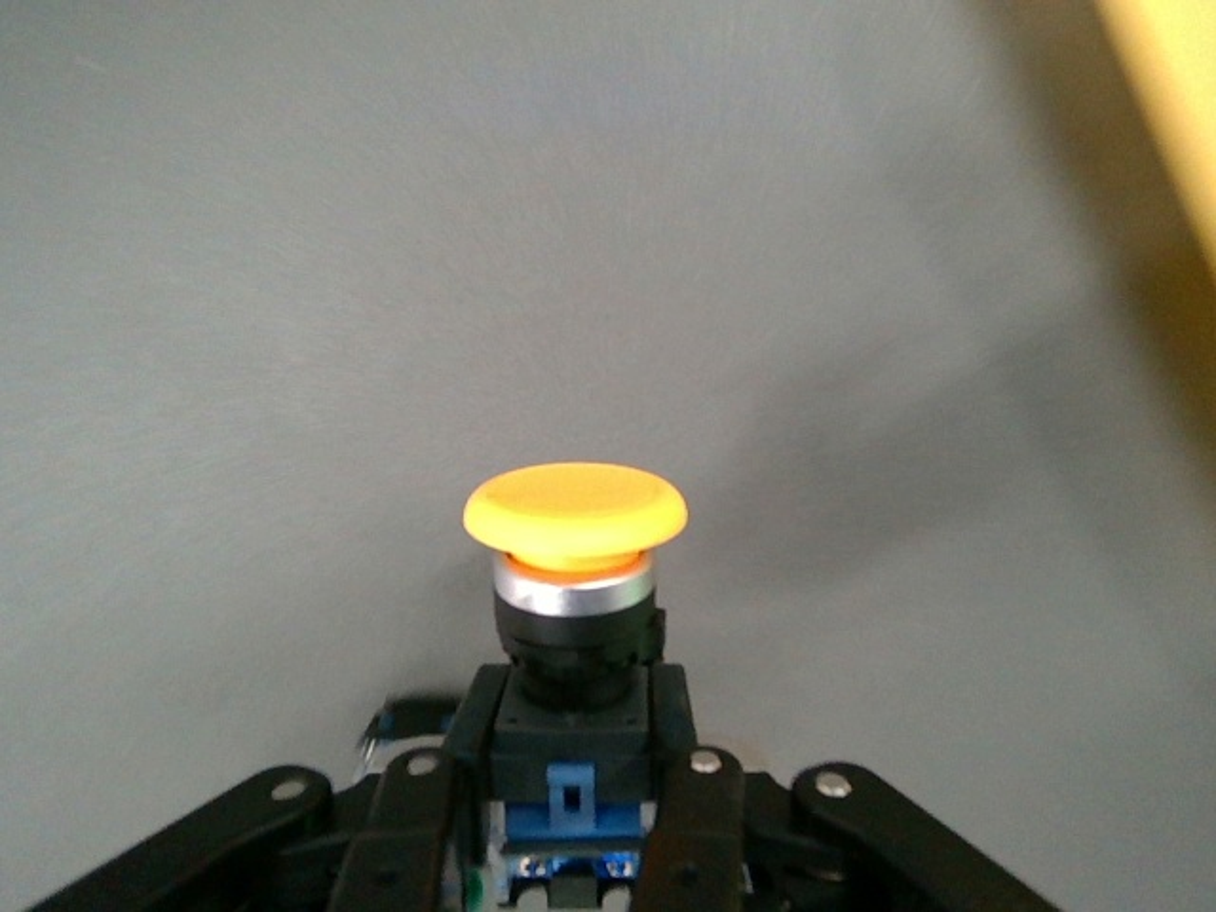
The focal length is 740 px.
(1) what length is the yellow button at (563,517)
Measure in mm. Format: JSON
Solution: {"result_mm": 38}
